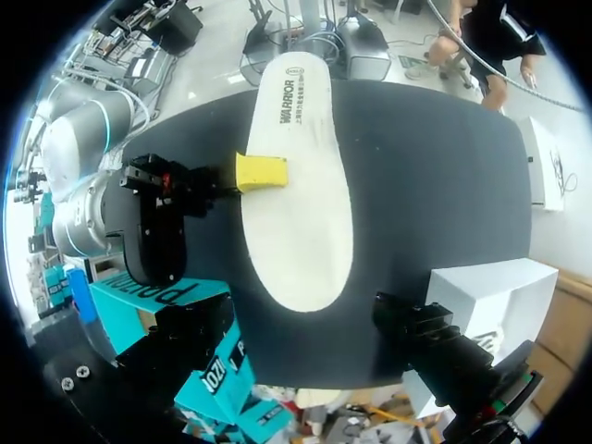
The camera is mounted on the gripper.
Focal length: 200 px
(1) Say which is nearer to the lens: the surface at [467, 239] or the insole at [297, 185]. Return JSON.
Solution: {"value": "insole at [297, 185]"}
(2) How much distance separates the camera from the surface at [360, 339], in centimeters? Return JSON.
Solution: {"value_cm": 33.1}
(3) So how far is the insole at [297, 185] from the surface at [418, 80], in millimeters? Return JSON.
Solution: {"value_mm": 1478}
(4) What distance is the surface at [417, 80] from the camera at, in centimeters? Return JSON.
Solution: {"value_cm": 88.3}
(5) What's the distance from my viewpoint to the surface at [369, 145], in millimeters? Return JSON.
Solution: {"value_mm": 298}
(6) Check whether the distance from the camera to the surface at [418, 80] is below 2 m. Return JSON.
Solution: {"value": true}
